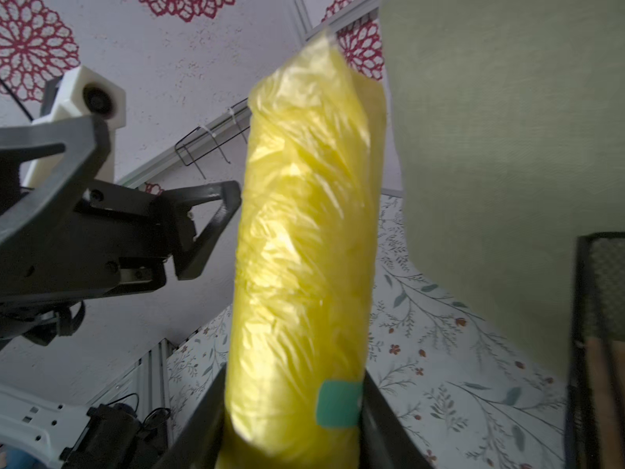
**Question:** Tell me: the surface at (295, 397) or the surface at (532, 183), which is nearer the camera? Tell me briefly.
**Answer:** The surface at (295, 397), by the look of it.

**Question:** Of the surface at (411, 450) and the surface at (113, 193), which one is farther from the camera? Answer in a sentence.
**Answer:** The farther one is the surface at (113, 193).

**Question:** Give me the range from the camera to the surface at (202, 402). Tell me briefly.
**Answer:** 73 millimeters or so.

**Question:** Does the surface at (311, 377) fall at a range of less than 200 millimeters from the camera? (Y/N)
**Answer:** Y

